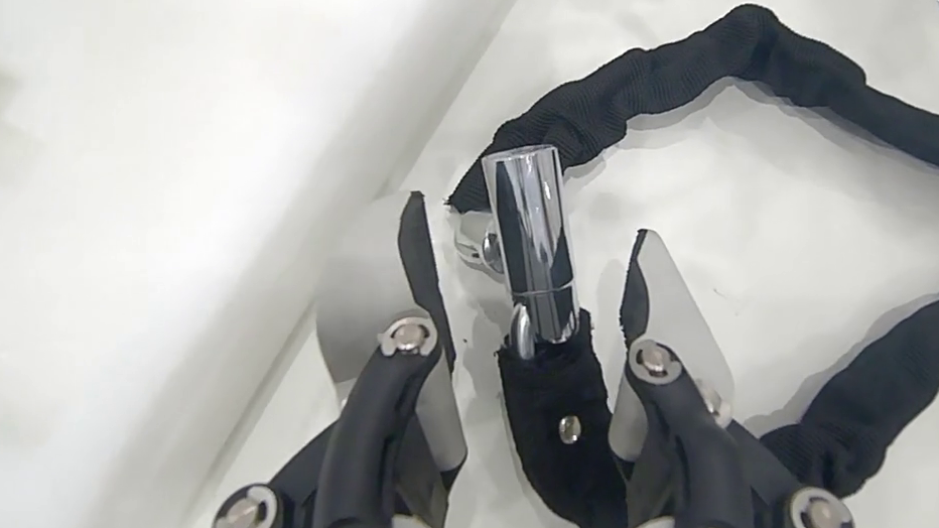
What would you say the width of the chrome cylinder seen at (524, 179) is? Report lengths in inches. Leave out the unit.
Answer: 0.7
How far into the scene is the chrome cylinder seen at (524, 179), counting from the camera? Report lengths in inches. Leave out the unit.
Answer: 4.6
